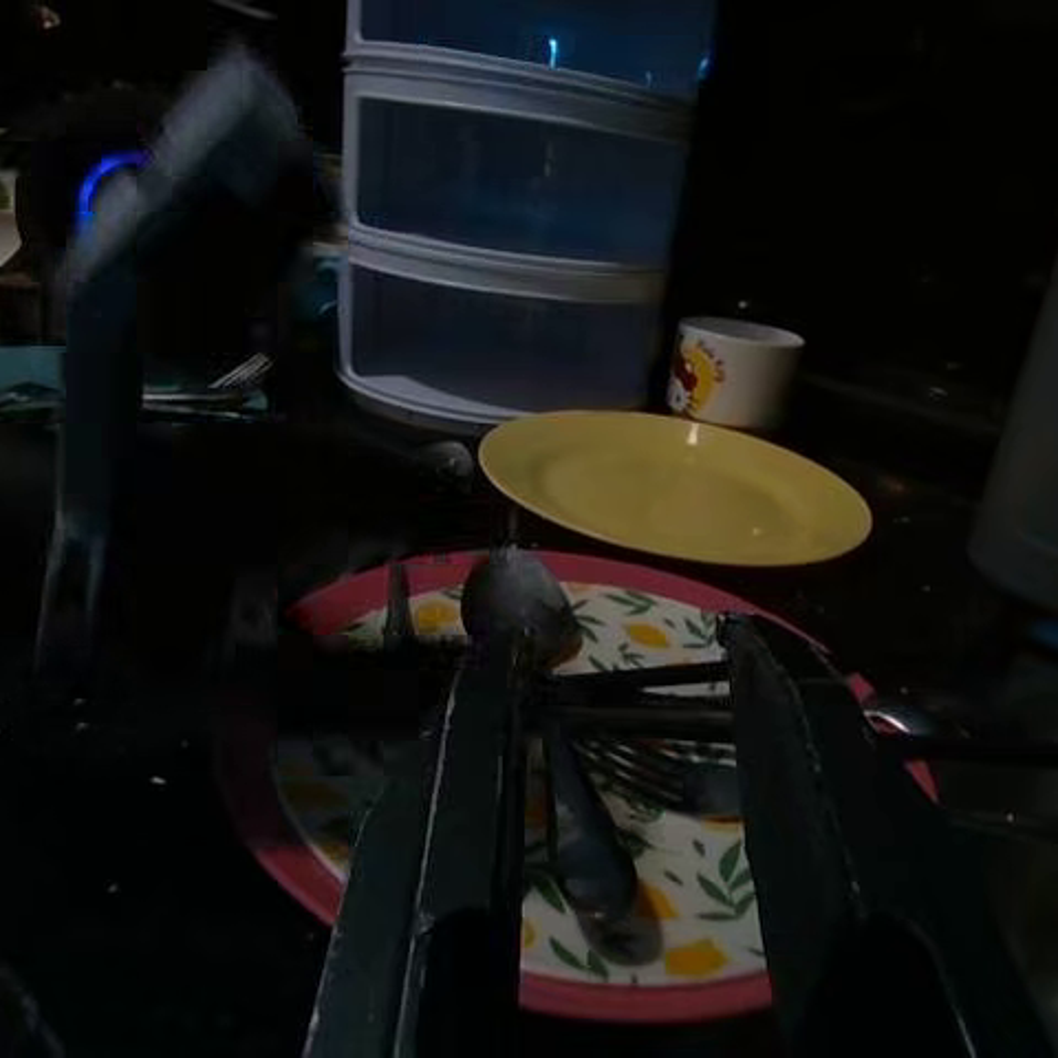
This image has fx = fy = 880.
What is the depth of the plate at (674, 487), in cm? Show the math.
Physical span ≈ 20.5 cm
Opposite edges: (480, 451), (870, 524)
Span in the image = √((870 − 480)² + (524 − 451)²) = 397 px
Distance = focal length × physical span ÷ span in the image = 880 × 20.5 ÷ 397 = 45.4 cm
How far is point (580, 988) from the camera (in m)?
0.189
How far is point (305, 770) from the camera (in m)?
0.237
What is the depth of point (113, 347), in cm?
16.4
